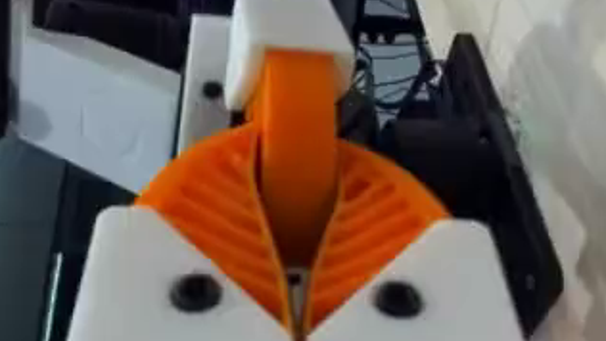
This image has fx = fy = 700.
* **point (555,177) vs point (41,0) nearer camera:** Point (41,0).
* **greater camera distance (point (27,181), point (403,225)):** Point (27,181).
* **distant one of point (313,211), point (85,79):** Point (85,79).
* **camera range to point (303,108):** 162 mm.
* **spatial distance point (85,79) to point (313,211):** 182 mm.
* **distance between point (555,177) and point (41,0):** 272 mm.
